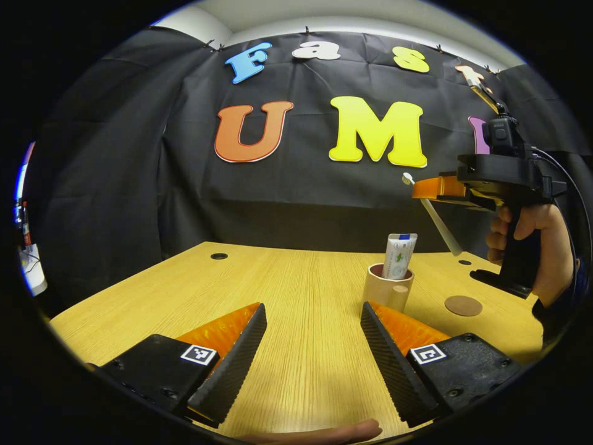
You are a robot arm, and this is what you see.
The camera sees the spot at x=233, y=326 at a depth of 106 mm.
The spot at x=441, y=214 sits 560 mm from the camera.
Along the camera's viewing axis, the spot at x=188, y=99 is 583 mm out.
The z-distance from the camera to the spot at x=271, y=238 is 657 mm.
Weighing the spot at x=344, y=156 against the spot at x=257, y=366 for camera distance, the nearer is the spot at x=257, y=366.
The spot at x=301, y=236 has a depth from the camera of 642 mm.
